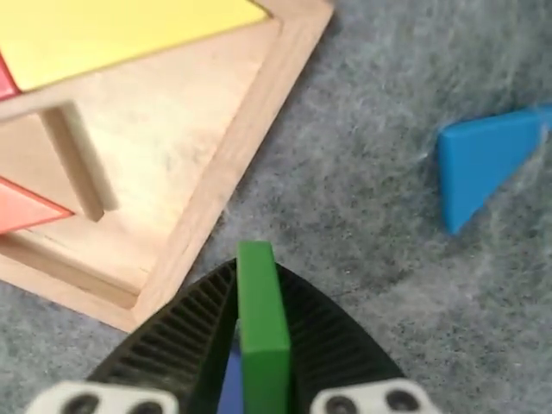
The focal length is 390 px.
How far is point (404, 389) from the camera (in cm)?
7.4
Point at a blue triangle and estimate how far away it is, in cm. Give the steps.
Position in the image: (483, 159)
Endpoints: (452, 124), (508, 176)
Size in the image = sqrt((508 - 452)^2 + (176 - 124)^2) = 76 px
True size: about 2.4 cm
Depth = focal length * true size / size in the image = 390 * 2.4 / 76 = 12.3 cm
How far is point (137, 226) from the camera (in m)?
0.132
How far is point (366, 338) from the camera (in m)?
0.093
